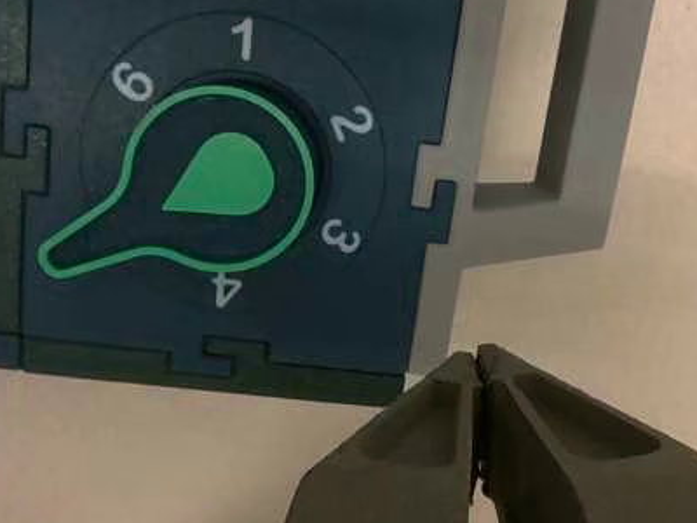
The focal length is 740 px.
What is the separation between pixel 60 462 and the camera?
31.0 centimetres

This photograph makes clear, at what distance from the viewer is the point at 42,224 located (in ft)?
0.584

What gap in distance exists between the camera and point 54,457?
309 millimetres

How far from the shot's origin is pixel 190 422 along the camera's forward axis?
0.996 ft

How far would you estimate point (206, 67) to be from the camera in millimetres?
165

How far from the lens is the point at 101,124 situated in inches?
6.70

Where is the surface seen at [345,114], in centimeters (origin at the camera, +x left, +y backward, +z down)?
(0.0, -16.8, -3.3)

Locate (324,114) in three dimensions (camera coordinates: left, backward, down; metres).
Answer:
(0.005, -0.168, -0.033)

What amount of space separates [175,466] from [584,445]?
0.809ft

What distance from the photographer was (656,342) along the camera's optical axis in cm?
29.0

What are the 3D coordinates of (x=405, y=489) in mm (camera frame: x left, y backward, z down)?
(-6, -81, 25)

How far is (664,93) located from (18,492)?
296 mm

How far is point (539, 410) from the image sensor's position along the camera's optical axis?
10.5cm

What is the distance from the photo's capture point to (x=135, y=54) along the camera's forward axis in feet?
0.543
